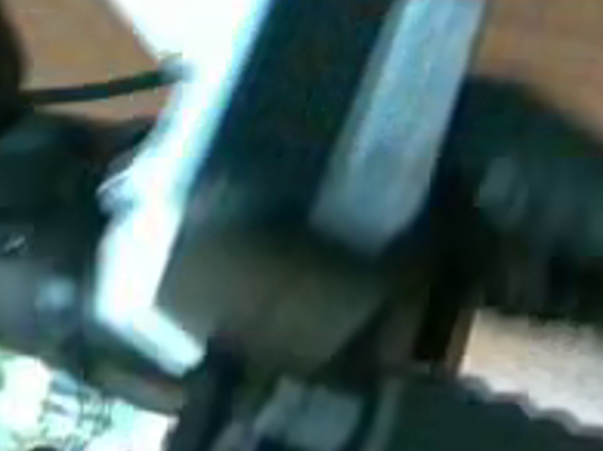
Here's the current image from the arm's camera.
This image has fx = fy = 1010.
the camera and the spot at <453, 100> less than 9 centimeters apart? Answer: no
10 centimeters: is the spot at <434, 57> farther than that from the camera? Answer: yes
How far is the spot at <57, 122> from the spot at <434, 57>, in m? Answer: ~0.081 meters
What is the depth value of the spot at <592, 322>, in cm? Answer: ~21.6 centimeters
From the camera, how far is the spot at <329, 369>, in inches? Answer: ~7.1 inches
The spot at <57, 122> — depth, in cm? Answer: ~21.6 centimeters
